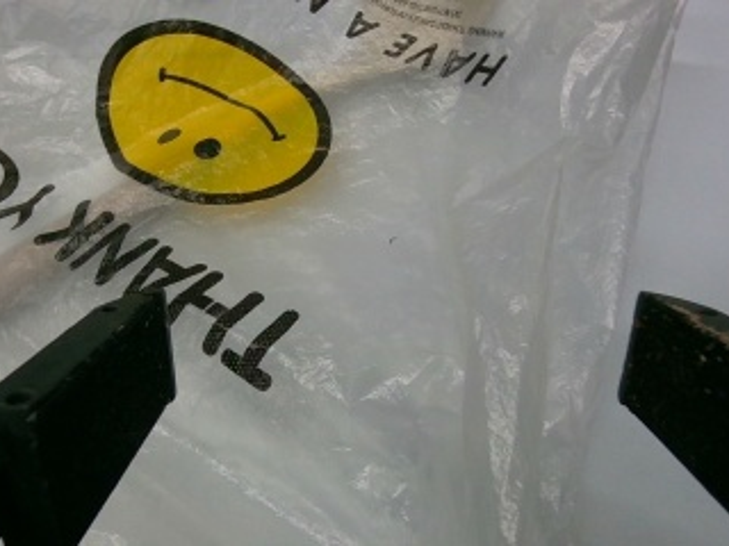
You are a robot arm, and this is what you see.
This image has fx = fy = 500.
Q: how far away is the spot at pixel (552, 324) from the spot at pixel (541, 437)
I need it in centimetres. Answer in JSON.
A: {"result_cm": 3.7}
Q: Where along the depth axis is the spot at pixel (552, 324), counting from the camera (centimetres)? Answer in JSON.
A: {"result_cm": 16.1}
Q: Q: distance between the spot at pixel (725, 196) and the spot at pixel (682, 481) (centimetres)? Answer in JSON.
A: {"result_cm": 11.8}
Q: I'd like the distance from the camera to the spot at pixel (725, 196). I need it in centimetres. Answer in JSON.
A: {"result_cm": 19.6}
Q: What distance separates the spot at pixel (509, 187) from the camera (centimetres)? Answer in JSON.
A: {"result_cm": 19.5}
